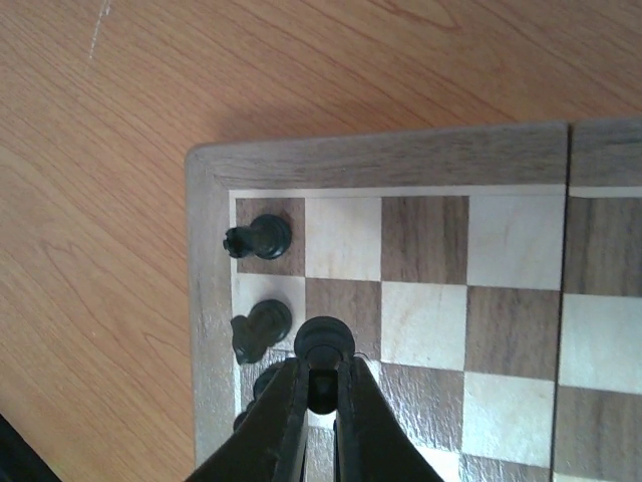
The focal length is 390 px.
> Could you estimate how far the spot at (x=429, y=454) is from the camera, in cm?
Around 14.4 cm
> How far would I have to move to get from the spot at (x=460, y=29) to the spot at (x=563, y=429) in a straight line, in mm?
Around 148 mm
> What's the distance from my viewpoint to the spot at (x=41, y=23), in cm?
Around 21.4 cm
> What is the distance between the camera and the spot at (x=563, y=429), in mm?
Around 129 mm
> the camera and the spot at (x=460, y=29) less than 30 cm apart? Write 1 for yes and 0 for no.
1
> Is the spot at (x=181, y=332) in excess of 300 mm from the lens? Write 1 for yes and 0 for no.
0
